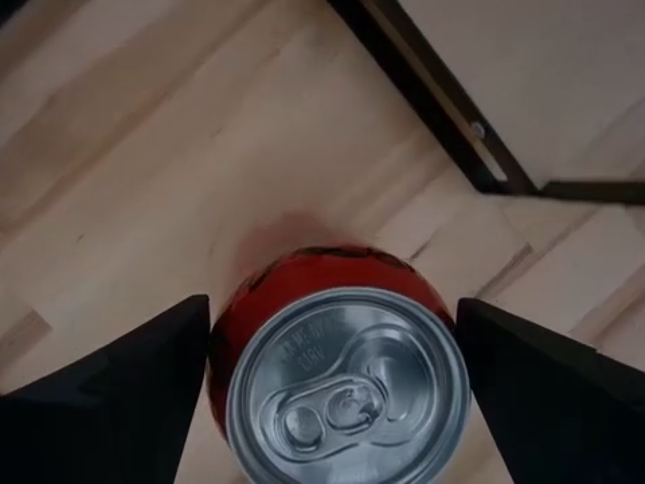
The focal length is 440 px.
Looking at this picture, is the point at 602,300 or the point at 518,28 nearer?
the point at 518,28

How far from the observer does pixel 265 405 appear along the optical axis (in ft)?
0.284

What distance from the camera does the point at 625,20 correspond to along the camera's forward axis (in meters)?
0.167

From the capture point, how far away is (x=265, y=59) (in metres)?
0.192

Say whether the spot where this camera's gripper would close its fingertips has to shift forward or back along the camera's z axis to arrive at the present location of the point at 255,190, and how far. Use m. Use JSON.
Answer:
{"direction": "forward", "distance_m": 0.090}

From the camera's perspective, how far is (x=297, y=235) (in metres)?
0.206

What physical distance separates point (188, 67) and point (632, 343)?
26.9cm

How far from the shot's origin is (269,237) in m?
0.204

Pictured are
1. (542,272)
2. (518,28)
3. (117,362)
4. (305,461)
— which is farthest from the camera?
(542,272)

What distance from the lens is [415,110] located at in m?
0.205

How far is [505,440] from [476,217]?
0.145 meters

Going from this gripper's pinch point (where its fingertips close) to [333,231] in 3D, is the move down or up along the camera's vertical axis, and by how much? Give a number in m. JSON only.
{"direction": "up", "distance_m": 0.025}

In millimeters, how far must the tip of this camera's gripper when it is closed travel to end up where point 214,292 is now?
110

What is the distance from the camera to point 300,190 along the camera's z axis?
20.3 cm

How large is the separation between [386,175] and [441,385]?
0.435ft

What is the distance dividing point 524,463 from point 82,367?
0.263ft

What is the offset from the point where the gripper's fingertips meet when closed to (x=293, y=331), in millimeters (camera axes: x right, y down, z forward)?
(-11, -3, -24)

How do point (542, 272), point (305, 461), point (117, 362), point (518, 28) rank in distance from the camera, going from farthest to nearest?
point (542, 272)
point (518, 28)
point (305, 461)
point (117, 362)

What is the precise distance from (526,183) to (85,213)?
0.188 meters

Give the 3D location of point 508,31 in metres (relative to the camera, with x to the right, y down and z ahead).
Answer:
(0.067, -0.076, 0.160)

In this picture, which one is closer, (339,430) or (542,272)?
(339,430)

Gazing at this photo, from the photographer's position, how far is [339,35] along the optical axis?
195mm

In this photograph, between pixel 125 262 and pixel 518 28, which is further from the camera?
pixel 125 262

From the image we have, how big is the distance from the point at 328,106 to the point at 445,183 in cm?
6.7

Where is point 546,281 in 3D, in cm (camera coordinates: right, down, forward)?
(11.6, 2.1, 22.9)

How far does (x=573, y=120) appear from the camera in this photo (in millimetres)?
170

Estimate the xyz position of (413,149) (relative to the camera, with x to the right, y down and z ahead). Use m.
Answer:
(0.043, -0.044, 0.208)
